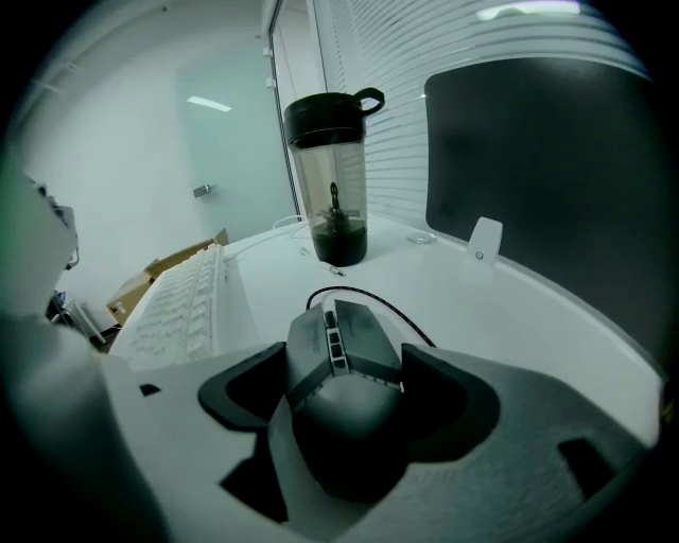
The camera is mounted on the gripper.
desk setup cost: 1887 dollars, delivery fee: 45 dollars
### Can you tell if pixel [292, 245] is closer to the camera than pixel [283, 175]?
yes

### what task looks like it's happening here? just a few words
picking up or placing a computer mouse

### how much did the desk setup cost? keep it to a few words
1887 dollars

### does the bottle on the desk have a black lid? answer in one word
yes

### If I'm looking through this camera, how far away is the dark angular computer mouse located at [341, 350] in m?
0.093m

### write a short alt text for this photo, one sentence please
a fisheye view of a white desk with a gripper around a dark computer mouse, with a keyboard and a clear bottle nearby.

